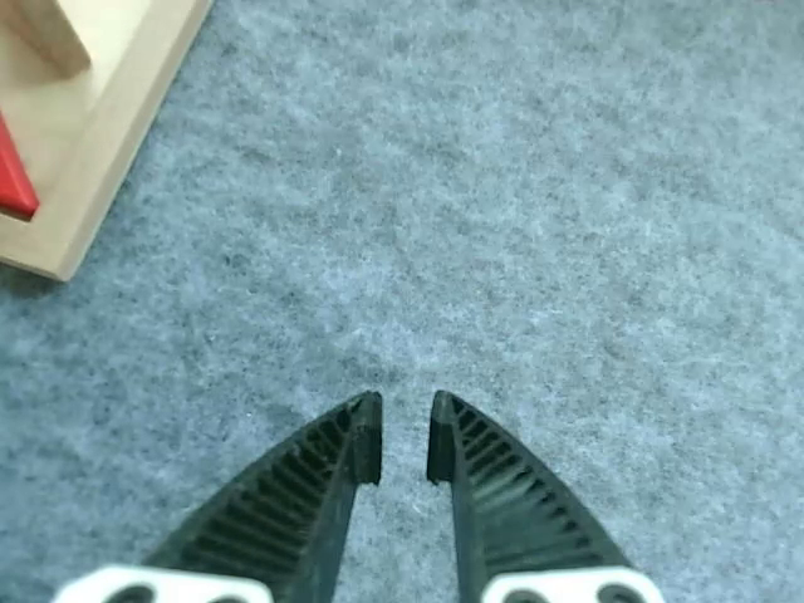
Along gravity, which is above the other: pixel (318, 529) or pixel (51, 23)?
pixel (318, 529)

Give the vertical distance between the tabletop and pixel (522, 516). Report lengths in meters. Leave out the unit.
0.059

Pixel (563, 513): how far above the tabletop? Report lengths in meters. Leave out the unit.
0.060

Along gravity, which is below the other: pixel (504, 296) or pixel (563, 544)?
pixel (504, 296)

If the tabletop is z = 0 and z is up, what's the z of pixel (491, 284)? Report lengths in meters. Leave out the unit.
0.000

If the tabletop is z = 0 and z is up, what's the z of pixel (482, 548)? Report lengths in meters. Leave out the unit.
0.064

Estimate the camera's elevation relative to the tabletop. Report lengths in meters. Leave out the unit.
0.148

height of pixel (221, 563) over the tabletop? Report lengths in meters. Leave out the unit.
0.059

